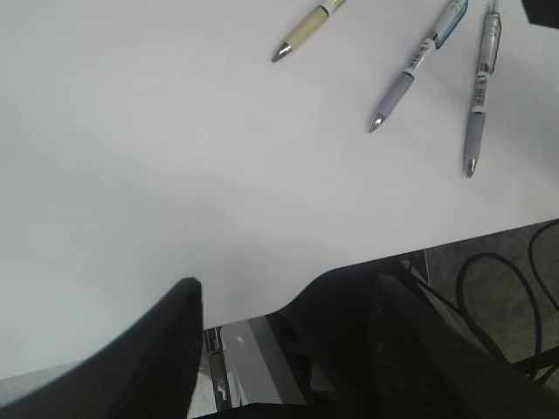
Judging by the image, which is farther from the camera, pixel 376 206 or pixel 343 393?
pixel 343 393

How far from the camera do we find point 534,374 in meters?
0.514

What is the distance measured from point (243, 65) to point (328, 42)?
0.235 ft

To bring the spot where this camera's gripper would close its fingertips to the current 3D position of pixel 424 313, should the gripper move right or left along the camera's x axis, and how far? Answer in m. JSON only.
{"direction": "right", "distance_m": 0.030}

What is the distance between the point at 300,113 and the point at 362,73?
62mm

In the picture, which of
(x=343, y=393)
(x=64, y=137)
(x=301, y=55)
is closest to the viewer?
(x=64, y=137)

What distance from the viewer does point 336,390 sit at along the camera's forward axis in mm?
613

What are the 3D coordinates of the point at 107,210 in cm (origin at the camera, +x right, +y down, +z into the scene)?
(-12.7, 1.0, 31.8)

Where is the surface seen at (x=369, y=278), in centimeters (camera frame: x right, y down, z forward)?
(14.5, 13.3, 69.2)

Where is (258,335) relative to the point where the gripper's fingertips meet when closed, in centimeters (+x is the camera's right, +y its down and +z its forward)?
(-4.4, 24.7, 74.1)

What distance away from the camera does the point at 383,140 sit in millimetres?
360

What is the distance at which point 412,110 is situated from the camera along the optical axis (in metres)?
0.363

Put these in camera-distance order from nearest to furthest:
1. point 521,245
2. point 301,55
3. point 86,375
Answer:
point 86,375
point 301,55
point 521,245

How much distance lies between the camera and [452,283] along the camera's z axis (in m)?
1.337

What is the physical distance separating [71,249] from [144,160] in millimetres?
83

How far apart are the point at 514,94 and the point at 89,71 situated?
349 millimetres

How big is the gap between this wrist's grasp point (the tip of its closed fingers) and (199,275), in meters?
0.227

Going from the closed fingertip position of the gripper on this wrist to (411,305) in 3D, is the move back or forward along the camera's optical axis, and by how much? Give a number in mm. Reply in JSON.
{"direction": "back", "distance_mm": 22}

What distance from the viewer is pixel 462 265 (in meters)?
1.337

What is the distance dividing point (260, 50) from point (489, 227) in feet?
0.835

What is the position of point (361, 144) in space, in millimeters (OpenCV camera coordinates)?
(67, -43, 356)

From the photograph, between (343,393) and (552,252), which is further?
(552,252)

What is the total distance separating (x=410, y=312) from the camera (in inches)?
3.78

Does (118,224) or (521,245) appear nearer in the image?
(118,224)

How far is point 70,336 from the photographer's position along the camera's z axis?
0.320 metres

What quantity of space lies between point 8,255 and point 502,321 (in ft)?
4.729

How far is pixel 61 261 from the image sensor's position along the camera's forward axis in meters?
0.314
